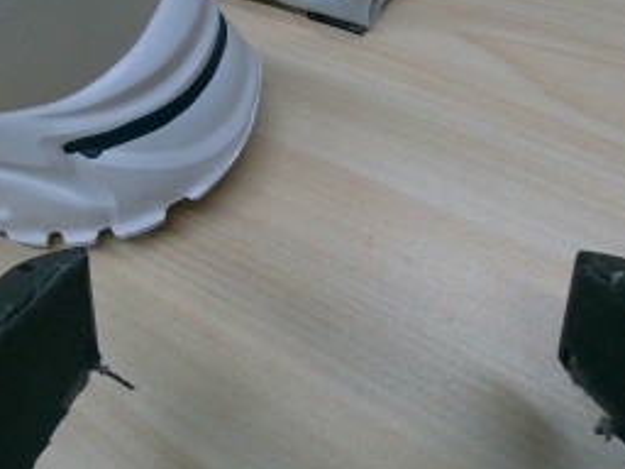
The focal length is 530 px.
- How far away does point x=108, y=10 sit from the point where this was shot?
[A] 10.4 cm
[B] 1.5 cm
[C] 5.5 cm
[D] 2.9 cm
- A
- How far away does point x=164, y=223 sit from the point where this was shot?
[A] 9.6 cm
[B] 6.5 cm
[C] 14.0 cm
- C
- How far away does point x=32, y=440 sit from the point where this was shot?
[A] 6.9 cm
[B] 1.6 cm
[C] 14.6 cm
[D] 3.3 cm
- A
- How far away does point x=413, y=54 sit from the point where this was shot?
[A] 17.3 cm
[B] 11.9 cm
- A
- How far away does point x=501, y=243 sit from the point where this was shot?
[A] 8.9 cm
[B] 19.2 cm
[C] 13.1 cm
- C
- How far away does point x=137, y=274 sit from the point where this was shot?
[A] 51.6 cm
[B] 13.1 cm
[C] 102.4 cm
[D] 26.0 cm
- B
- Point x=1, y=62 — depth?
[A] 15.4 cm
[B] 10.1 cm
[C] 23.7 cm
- B
